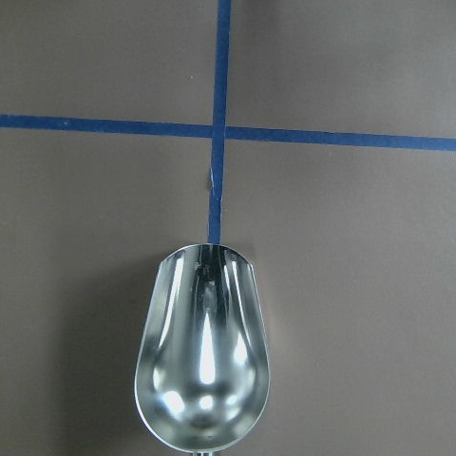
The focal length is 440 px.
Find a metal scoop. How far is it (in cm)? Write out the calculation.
Location: (201, 372)
Opposite edges: (140, 349), (266, 349)
Span in the image = 266 - 140 = 126 px
Real span ≈ 9.4 cm
Distance = focal length · real span / span in the image = 440 · 9.4 / 126 = 32.8 cm
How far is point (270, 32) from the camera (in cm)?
34.8
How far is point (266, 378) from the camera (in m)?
0.332
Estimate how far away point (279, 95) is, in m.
0.351
